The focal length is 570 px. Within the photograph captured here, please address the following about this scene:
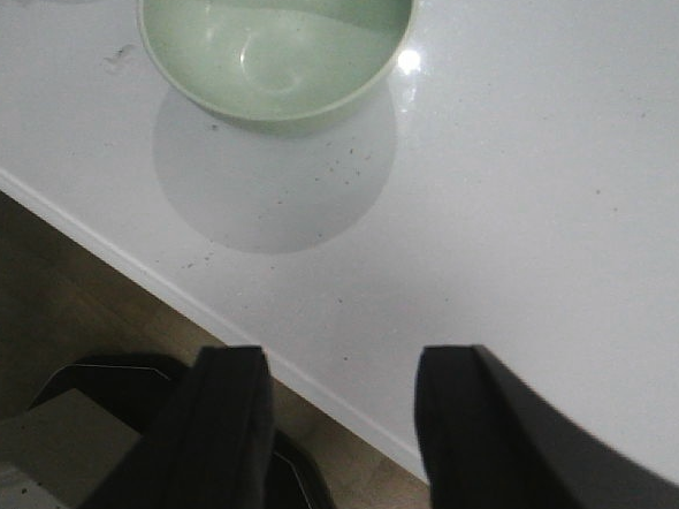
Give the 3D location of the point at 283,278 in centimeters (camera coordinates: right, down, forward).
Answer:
(-2.9, 1.2, 29.6)

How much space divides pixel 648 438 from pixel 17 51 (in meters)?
0.398

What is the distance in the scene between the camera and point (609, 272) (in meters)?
0.294

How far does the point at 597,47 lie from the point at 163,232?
265mm

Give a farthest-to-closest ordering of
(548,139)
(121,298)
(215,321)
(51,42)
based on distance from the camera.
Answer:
(121,298) → (51,42) → (548,139) → (215,321)

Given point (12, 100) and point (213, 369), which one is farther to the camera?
point (12, 100)

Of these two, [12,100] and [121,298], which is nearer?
[12,100]

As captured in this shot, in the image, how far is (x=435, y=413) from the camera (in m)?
0.096

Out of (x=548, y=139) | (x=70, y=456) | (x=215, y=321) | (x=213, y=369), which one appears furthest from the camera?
(x=70, y=456)

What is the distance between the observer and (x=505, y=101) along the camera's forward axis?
0.318 meters

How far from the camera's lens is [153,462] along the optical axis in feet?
0.267

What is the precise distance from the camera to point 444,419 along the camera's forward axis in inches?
3.61

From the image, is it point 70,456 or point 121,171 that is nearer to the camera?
point 121,171

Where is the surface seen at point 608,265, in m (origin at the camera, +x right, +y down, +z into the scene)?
(0.137, 0.005, 0.294)

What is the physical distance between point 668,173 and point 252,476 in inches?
11.66

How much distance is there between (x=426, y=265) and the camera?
0.296m

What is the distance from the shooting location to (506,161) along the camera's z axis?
30.9 centimetres

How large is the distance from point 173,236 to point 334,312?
9.6 centimetres

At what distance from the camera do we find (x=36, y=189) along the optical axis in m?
0.310

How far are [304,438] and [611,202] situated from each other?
0.820 m

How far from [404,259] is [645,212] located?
12.8 cm

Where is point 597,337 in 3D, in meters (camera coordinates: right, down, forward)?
(0.128, 0.041, 0.286)

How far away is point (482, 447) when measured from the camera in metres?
0.086
